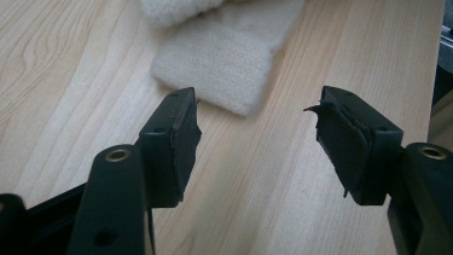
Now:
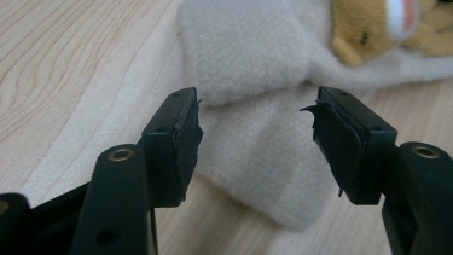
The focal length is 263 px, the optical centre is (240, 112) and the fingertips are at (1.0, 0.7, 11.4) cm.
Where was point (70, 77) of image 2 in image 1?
[72, 43]
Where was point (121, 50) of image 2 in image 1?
[106, 20]
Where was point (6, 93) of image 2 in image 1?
[28, 59]
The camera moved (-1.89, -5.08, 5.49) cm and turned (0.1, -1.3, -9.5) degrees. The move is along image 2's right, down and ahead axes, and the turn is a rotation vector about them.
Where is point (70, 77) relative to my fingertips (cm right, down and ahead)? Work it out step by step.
Match in image 1: (72, 43)
Lens distortion: small
Without the rotation = (72, 43) rotated by (-0.1, 1.3, 9.5) degrees = (94, 19)
Shift in y = 19 − 77 = -58 px
Pixels from centre = 19 − 112 = -93 px
Depth = (focal length × move down − pixels from centre × move ahead) ÷ shift = (263 × (-5.08) − (-93) × 5.49) ÷ (-58) = (-1336.04 − (-510.57)) ÷ (-58) = -825.47 ÷ (-58) = 14.2 cm
Right of the camera = (x − centre x) × depth ÷ focal length = (70 − 240) × 14.2 ÷ 263 = -9.2 cm
Down from the camera = (y − centre y) × depth ÷ focal length = (77 − 112) × 14.2 ÷ 263 = -1.9 cm
From the fingertips = (right, down, depth) − fingertips = (-9.2, -1.9, 14.2) − (1.0, 0.7, 11.4) = (-10.2, -2.6, 2.8) cm
Would the fingertips close on that exact spot? no
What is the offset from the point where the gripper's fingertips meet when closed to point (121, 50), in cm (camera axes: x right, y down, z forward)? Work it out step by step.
Match in image 1: (106, 20)
Lens distortion: small
Without the rotation = (106, 20) rotated by (-0.1, 1.3, 9.5) degrees = (130, 1)
Shift in y = 1 − 50 = -49 px
Pixels from centre = 1 − 112 = -111 px
Depth = (focal length × move down − pixels from centre × move ahead) ÷ shift = (263 × (-5.08) − (-111) × 5.49) ÷ (-49) = (-1336.04 − (-609.39)) ÷ (-49) = -726.65 ÷ (-49) = 14.8 cm
Right of the camera = (x − centre x) × depth ÷ focal length = (121 − 240) × 14.8 ÷ 263 = -6.7 cm
Down from the camera = (y − centre y) × depth ÷ focal length = (50 − 112) × 14.8 ÷ 263 = -3.5 cm
From the fingertips = (right, down, depth) − fingertips = (-6.7, -3.5, 14.8) − (1.0, 0.7, 11.4) = (-7.7, -4.2, 3.4) cm
Would the fingertips close on that exact spot? no
